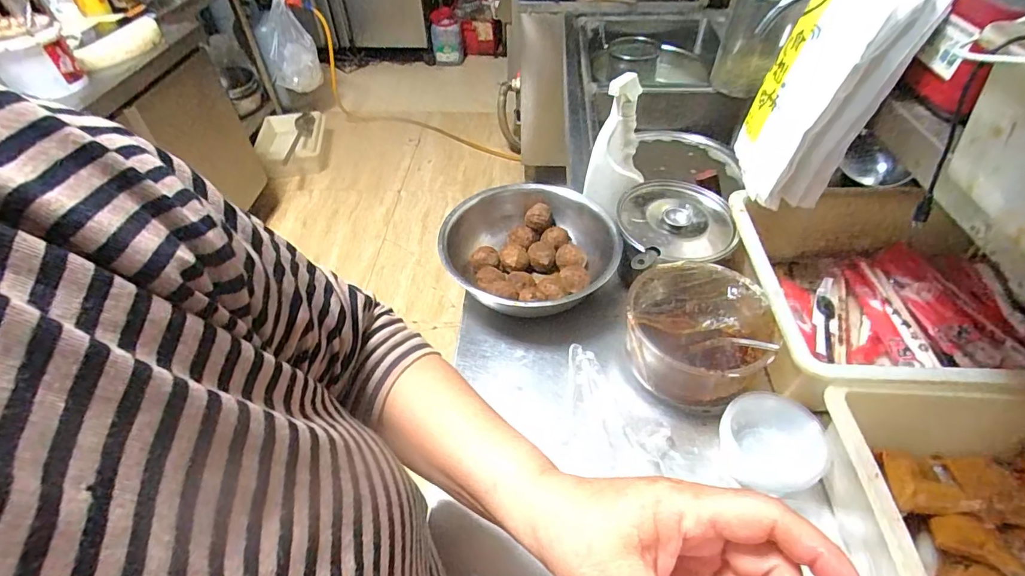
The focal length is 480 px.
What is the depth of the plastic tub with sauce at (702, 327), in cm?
60.6
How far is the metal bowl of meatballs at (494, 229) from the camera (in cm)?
73.1
